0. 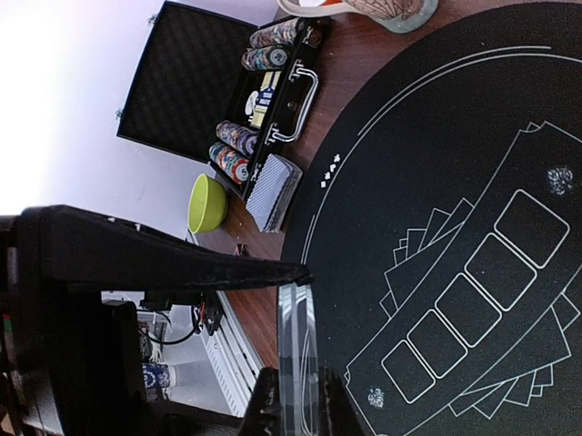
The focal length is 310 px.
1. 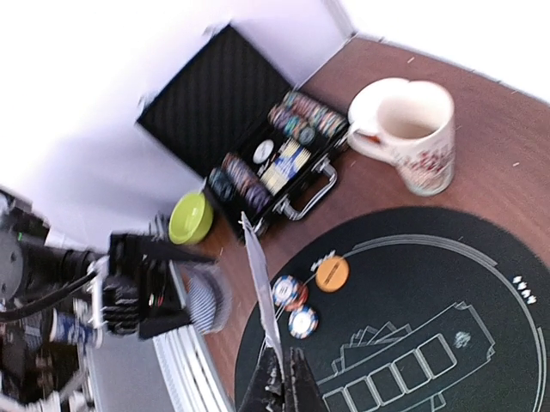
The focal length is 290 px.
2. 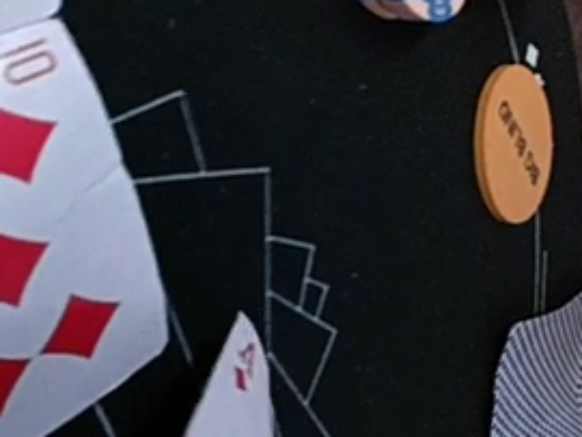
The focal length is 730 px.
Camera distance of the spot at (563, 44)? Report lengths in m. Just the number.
0.249
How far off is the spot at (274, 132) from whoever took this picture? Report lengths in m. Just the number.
0.143
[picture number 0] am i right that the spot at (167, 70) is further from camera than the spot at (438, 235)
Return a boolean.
True
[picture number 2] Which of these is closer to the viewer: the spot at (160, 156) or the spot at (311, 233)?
spot at (160, 156)
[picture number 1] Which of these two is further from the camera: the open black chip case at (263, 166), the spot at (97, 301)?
open black chip case at (263, 166)
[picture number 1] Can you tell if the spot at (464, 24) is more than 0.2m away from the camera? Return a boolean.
True
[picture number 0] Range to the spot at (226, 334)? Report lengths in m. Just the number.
0.491
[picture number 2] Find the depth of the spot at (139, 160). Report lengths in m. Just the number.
0.120
